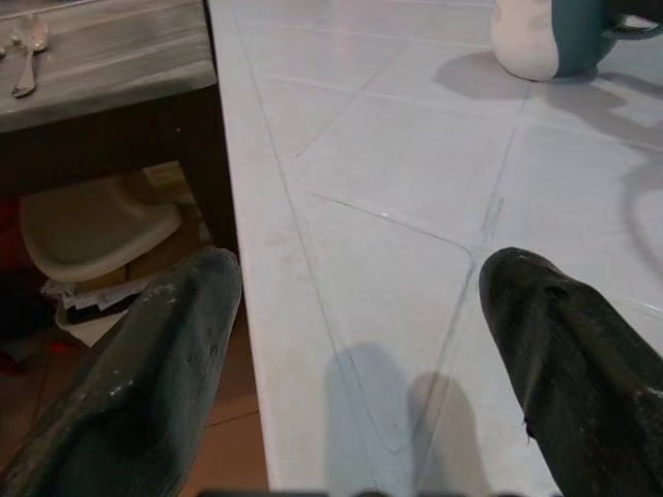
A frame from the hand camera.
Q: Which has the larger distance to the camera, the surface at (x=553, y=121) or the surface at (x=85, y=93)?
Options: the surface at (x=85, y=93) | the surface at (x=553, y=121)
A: the surface at (x=85, y=93)
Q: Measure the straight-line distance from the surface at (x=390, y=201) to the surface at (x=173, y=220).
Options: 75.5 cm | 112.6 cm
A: 75.5 cm
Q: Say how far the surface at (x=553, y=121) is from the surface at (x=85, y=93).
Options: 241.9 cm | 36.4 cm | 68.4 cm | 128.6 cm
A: 36.4 cm
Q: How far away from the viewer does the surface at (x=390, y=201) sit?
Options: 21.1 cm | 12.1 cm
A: 21.1 cm
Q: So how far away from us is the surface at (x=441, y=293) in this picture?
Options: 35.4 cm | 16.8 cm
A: 16.8 cm
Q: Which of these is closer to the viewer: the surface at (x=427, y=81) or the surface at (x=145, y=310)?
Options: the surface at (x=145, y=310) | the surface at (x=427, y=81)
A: the surface at (x=145, y=310)
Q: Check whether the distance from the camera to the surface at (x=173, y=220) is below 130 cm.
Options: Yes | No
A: Yes
